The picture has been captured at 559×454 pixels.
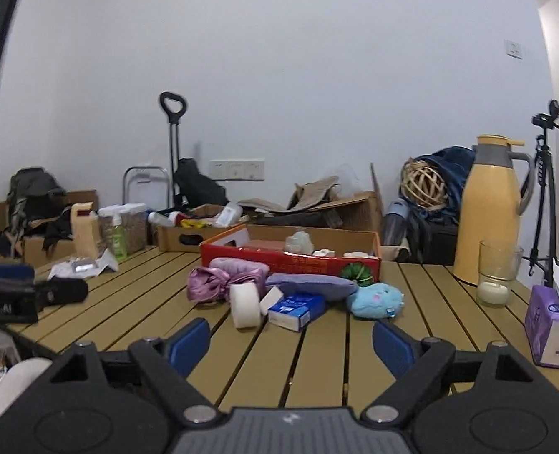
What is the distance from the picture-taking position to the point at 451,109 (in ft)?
3.577

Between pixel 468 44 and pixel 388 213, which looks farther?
pixel 468 44

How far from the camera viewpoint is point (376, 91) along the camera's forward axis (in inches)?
45.38

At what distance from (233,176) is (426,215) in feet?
2.684

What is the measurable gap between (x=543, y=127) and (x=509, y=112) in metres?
0.301

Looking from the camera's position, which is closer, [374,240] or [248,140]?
[374,240]

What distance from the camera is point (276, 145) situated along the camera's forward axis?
1284 mm

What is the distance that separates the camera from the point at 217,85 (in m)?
1.289

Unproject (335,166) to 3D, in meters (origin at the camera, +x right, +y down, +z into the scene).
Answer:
(0.228, -0.248, 1.246)

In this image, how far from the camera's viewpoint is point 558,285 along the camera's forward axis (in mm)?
280

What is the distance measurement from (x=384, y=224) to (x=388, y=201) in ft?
1.312

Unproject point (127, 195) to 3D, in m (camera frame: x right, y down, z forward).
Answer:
(-0.792, -0.175, 1.473)

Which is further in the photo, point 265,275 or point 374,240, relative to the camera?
point 374,240

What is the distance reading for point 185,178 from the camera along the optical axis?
45.15 inches

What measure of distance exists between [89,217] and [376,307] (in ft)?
2.274

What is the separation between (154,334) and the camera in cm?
37.6

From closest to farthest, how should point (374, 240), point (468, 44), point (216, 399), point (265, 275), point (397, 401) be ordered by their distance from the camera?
1. point (397, 401)
2. point (216, 399)
3. point (265, 275)
4. point (374, 240)
5. point (468, 44)

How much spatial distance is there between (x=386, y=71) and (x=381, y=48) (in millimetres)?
111

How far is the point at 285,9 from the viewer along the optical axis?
1157 millimetres

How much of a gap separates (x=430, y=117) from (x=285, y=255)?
3.262 feet

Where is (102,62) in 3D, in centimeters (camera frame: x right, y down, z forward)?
(-100.8, -95.0, 137.2)

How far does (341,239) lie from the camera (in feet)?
2.341

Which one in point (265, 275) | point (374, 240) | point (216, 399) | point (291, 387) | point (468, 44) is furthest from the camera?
point (468, 44)
